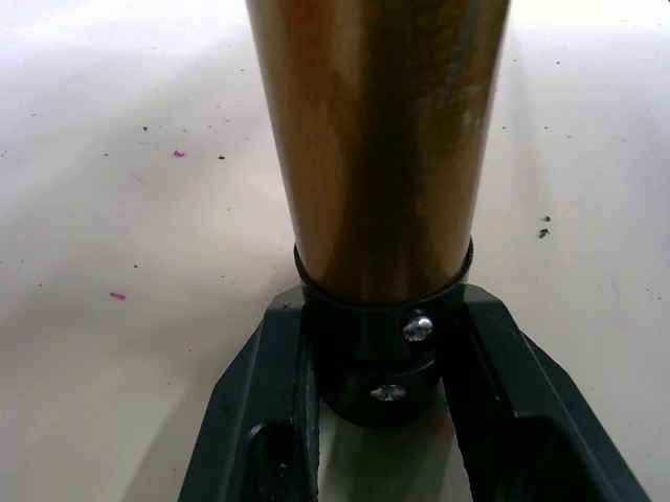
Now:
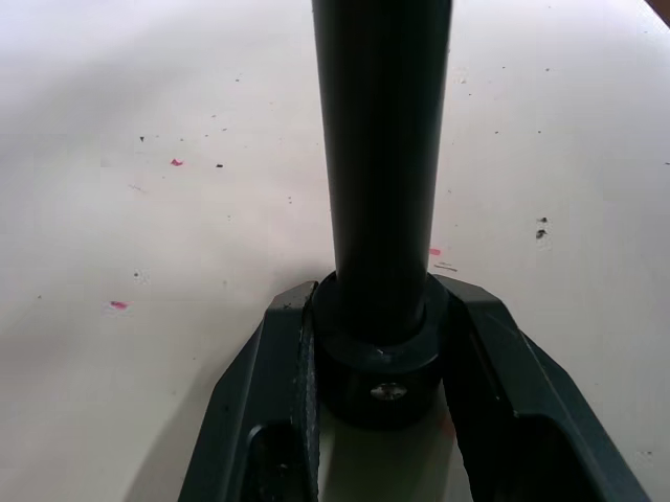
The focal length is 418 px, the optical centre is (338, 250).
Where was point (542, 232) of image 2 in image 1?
[545, 232]
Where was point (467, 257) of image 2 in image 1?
hidden
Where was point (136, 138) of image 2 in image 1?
[139, 128]
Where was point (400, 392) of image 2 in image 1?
[400, 393]
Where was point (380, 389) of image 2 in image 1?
[380, 390]
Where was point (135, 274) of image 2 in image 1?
[135, 266]
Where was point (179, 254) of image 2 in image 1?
[180, 246]
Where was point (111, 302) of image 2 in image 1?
[111, 293]
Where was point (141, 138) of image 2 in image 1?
[144, 128]
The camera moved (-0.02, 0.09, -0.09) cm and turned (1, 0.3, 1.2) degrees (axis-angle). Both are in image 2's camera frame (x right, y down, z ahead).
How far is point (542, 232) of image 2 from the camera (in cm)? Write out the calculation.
In image 1: (545, 232)
Lens distortion: small
With the camera's turn undone = (545, 232) rotated by (-1, -0.3, -1.2) degrees = (542, 235)
Disparity in y = 235 - 232 = 3 px, too small to triangulate
Depth ≈ 13.8 cm
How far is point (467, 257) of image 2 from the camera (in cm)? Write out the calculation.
In image 1: hidden, so can't triangulate
Depth ≈ 12.9 cm
